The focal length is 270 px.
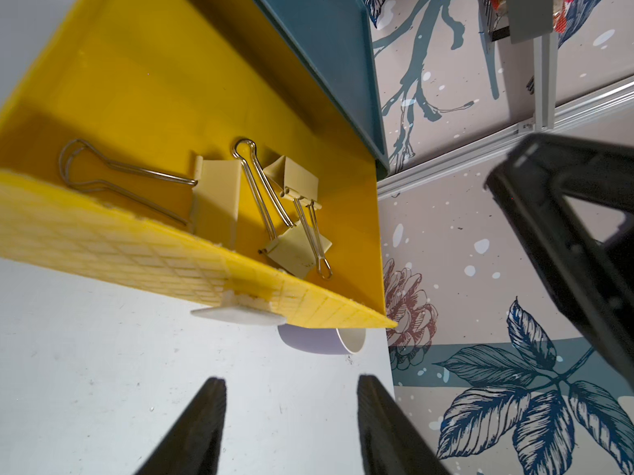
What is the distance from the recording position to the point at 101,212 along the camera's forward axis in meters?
0.056

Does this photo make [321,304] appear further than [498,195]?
Yes

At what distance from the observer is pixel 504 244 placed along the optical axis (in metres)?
0.664

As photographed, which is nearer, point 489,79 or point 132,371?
point 132,371

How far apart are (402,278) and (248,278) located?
2.416 feet

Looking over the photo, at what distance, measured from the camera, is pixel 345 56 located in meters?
0.193

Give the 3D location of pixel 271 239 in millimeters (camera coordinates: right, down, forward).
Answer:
(-27, 1, 158)

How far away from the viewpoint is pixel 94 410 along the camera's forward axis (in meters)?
0.204

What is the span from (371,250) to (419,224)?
2.121ft

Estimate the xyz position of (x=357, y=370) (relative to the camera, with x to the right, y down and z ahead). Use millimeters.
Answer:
(75, 238, 541)

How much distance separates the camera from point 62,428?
187mm

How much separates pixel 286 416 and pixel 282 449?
0.106ft

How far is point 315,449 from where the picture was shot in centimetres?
39.6

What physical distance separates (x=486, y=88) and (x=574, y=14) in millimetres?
152

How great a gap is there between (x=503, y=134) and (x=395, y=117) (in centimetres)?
25.7

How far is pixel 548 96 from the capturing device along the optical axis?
0.556 metres

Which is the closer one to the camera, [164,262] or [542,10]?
[164,262]

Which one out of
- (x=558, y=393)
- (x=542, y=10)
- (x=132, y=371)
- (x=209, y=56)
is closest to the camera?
(x=209, y=56)

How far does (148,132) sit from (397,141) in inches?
28.74

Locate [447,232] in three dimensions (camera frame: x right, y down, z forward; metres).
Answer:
(0.331, -0.013, 0.741)

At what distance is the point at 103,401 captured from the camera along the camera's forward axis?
0.210 metres

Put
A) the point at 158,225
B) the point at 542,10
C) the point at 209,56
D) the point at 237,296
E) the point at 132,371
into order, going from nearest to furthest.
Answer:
the point at 158,225 < the point at 237,296 < the point at 209,56 < the point at 132,371 < the point at 542,10

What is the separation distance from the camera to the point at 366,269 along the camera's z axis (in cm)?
18.9
